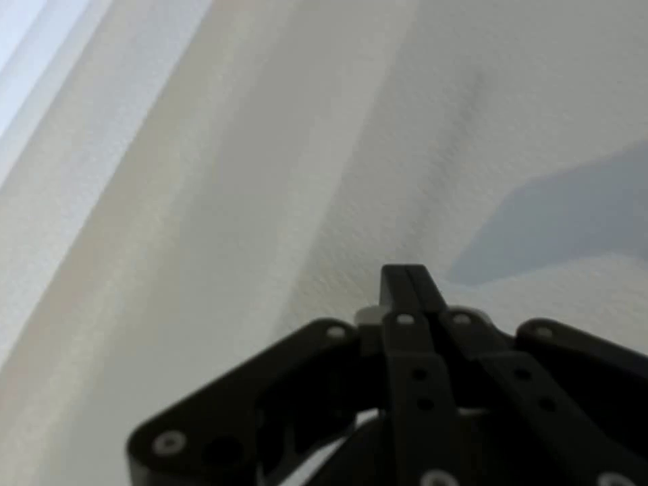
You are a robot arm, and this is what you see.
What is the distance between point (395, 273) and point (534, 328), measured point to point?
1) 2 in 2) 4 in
1) 2 in
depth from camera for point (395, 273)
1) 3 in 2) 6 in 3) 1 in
2) 6 in
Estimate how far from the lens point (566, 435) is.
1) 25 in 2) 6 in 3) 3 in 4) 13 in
3) 3 in
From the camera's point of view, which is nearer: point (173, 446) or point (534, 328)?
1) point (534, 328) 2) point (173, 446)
2) point (173, 446)
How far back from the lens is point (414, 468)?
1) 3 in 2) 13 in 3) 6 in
1) 3 in
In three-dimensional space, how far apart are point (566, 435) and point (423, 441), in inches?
1 in
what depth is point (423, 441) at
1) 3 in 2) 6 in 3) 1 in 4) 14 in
1) 3 in
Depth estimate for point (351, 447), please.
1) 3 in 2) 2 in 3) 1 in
1) 3 in
